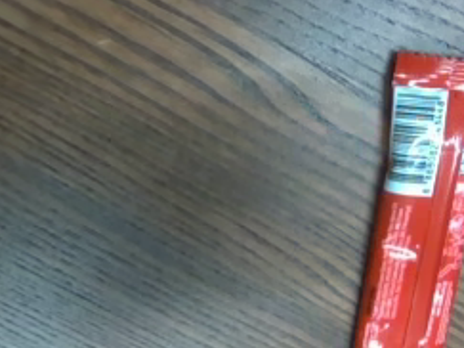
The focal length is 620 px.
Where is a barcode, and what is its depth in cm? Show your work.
Pixel: (421, 104)
Edges: (412, 196), (421, 89)
Size in pixels = sqrt((421 - 412)^2 + (196 - 89)^2) = 107 px
Actual size ≈ 3.3 cm
Depth = focal length * actual size / size in pixels = 620 * 3.3 / 107 = 19.1 cm
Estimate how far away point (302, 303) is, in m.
0.21
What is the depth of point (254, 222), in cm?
20.7
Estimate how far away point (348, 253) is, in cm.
20.9
